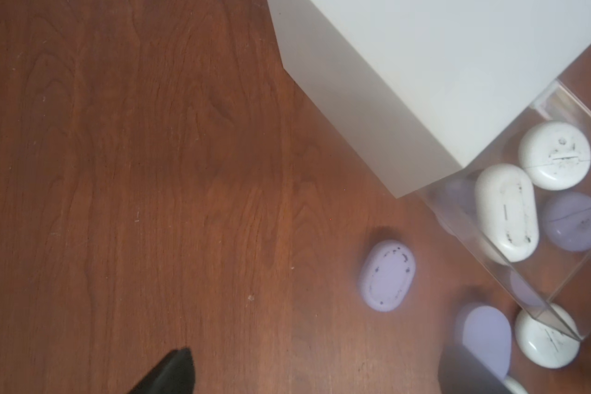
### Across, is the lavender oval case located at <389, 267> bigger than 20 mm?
yes

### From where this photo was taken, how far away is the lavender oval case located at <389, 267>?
10.4 in

